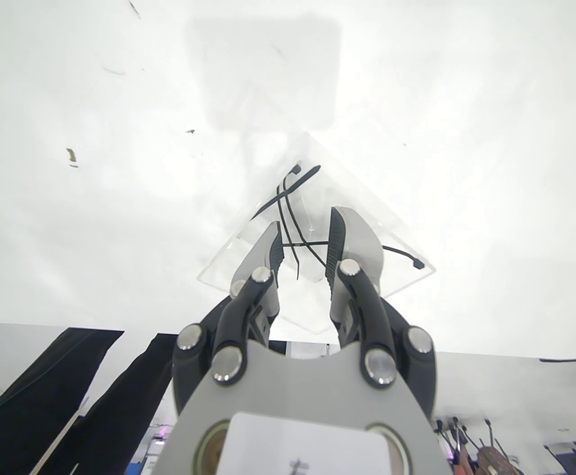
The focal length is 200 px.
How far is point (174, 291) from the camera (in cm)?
19.0
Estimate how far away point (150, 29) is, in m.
0.086
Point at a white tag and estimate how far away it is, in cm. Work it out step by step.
Location: (261, 444)
Opposite edges: (224, 443), (387, 443)
Span in the image = 387 - 224 = 163 px
Actual span: about 3.5 cm
Distance = focal length * actual span / span in the image = 200 * 3.5 / 163 = 4.3 cm
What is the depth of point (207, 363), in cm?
6.5
